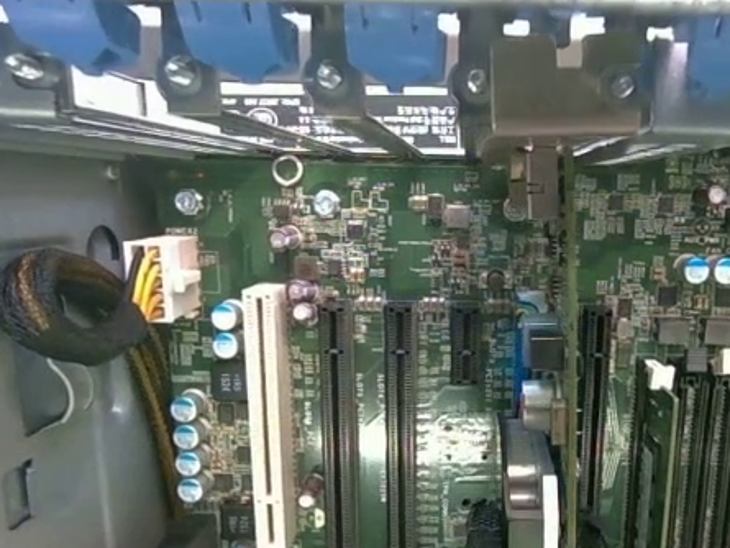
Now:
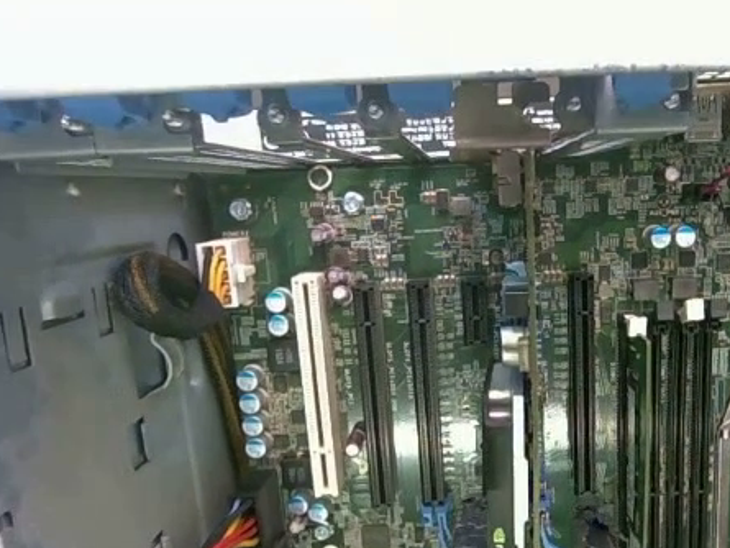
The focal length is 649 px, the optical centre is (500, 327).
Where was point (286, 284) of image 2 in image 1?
[237, 297]
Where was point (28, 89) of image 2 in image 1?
out of view
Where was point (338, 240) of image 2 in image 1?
[306, 247]
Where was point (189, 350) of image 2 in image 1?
[112, 370]
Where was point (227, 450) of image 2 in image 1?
[158, 488]
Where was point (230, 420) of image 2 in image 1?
[163, 454]
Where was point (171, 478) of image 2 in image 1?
[70, 532]
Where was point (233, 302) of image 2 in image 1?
[167, 316]
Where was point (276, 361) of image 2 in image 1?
[221, 388]
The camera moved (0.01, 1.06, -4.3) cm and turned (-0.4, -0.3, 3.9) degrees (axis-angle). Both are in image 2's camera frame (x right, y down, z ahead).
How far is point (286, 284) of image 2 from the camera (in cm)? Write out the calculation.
Match in image 1: (237, 297)
Lens distortion: small
Corrected for the turn = (237, 297) rotated by (0.4, 0.3, -3.9) degrees = (239, 310)
Disparity in x = 239 − 286 = -47 px
Pixels from centre = 239 − 500 = -261 px
Depth = (focal length × move right − pixels from centre × move ahead) / disparity = (649 × 0.01 − (-261) × (-4.3)) / (-47) = (6.49 − 1122.3) / (-47) = -1115.81 / (-47) = 23.7 cm
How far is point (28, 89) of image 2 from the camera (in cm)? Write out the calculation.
Match in image 1: out of view, so can't triangulate
Depth ≈ 9.0 cm
